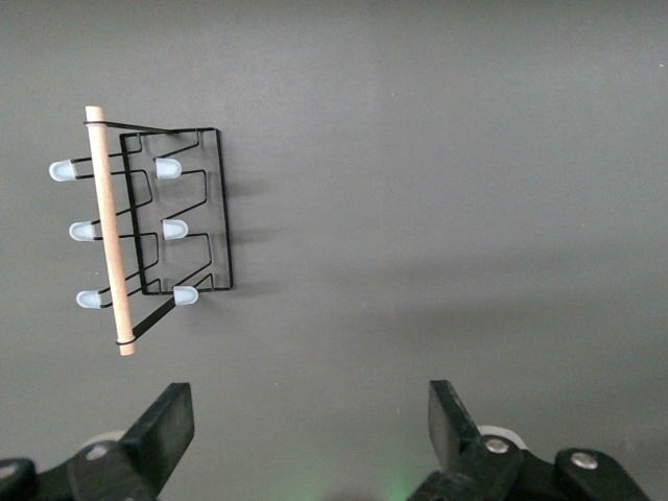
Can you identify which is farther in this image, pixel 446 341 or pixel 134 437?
pixel 446 341

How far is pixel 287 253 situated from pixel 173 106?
0.815 ft

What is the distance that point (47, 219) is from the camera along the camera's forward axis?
0.572 m

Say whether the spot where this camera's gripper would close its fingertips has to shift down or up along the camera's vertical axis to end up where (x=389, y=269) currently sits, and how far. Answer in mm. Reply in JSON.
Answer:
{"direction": "up", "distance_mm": 41}

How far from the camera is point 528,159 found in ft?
1.796

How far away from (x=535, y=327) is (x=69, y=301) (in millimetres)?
694

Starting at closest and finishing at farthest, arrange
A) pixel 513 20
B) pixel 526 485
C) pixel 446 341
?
pixel 526 485 < pixel 513 20 < pixel 446 341

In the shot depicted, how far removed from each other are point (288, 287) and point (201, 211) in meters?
0.163

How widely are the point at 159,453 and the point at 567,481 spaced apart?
0.113m

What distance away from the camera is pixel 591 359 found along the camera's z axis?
60.7 cm

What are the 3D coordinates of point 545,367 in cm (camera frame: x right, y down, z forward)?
(31.6, 17.1, 61.0)

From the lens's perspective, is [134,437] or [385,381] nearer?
[134,437]

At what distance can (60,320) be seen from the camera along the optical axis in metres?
0.603

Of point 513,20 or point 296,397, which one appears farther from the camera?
point 296,397

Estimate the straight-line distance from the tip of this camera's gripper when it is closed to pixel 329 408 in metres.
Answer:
0.496

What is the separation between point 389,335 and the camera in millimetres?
602

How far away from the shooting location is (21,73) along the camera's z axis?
0.531 meters

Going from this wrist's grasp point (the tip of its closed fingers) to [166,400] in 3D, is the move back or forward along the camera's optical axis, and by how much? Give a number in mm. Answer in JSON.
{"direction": "back", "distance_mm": 29}

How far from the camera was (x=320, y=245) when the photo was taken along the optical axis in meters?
0.575

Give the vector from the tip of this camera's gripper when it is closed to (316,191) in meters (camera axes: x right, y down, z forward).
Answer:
(-0.018, -0.150, 0.395)

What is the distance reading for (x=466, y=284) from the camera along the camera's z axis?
23.02 inches

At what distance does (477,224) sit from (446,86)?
191 mm

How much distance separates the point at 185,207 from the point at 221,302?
146 millimetres

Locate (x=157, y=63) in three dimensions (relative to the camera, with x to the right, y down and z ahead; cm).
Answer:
(-23.7, -25.2, 52.7)

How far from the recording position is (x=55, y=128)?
1.791ft

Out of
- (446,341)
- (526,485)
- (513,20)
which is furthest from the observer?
(446,341)

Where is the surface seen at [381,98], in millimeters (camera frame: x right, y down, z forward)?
(59, -207, 533)
